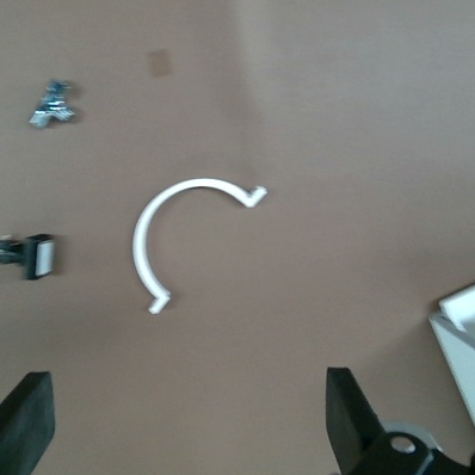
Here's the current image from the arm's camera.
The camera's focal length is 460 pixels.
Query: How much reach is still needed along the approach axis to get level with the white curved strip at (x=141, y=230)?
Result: Something like 39.1 cm.
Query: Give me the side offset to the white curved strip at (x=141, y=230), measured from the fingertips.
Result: About 8.5 cm left.
